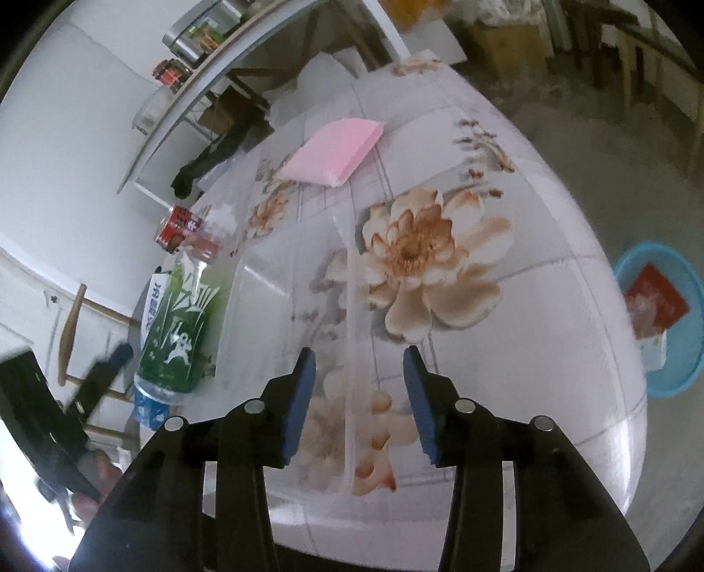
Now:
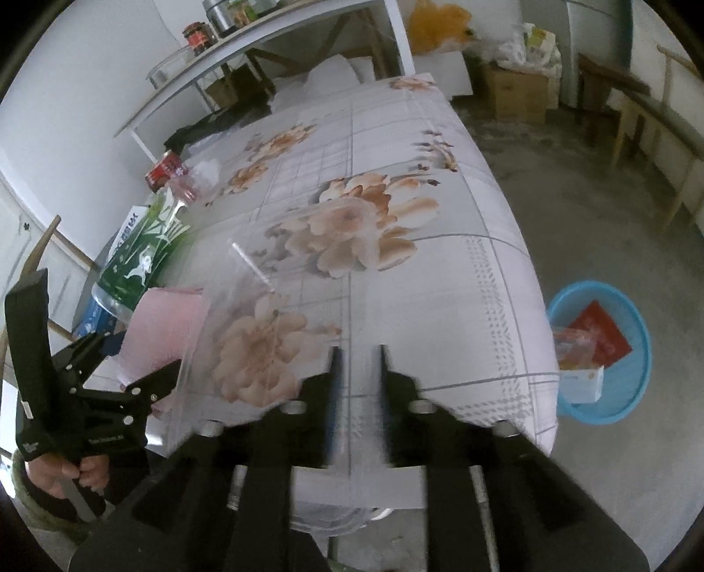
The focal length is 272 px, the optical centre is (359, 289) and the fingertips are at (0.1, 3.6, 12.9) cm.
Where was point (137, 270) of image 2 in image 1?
[176, 351]
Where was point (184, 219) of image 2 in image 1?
[211, 281]
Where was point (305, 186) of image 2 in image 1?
[340, 218]
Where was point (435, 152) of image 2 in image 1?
[482, 148]
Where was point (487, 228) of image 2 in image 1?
[568, 243]
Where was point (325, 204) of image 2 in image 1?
[373, 241]
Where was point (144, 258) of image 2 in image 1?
[180, 336]
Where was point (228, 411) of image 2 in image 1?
[322, 499]
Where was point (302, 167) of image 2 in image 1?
[329, 193]
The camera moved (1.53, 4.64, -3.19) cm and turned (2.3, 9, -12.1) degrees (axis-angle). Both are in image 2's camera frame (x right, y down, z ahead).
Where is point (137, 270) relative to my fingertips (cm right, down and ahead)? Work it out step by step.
Match in image 1: (176, 351)
Lens distortion: too large to triangulate
Estimated depth ≈ 21.7 cm
Right of the camera ≈ -23.8 cm
Down from the camera ≈ -2.0 cm
Offset = (right, down, depth) - fingertips = (-23.8, -2.0, 21.7) - (0.1, 3.6, 12.9) = (-23.9, -5.6, 8.8) cm
Would closing now pinch that exact spot? no
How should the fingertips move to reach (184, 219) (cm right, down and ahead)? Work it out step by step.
Match in image 1: (211, 281)
Lens distortion: too large to triangulate
Estimated depth ≈ 26.0 cm
Right of the camera ≈ -20.4 cm
Down from the camera ≈ -8.1 cm
Offset = (right, down, depth) - fingertips = (-20.4, -8.1, 26.0) - (0.1, 3.6, 12.9) = (-20.5, -11.7, 13.1) cm
Would closing now pinch that exact spot? no
